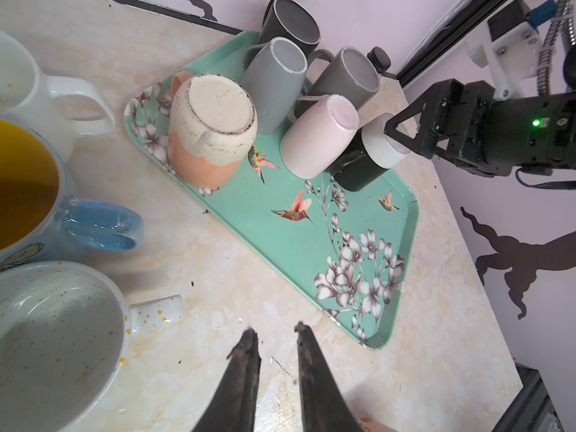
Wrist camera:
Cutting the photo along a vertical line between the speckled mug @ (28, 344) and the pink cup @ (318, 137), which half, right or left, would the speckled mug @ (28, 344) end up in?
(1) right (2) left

(2) left

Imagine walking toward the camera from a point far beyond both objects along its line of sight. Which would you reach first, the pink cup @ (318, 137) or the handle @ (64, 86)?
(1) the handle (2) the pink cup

(2) the pink cup

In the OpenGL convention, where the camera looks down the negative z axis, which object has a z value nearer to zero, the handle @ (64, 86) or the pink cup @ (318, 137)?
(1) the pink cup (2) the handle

(2) the handle

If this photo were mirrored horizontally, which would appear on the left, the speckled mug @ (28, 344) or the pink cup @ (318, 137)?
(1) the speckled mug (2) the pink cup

(2) the pink cup

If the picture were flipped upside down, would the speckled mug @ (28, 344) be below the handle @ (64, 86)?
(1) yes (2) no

(2) no

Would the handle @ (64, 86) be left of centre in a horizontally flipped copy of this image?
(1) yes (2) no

(2) no

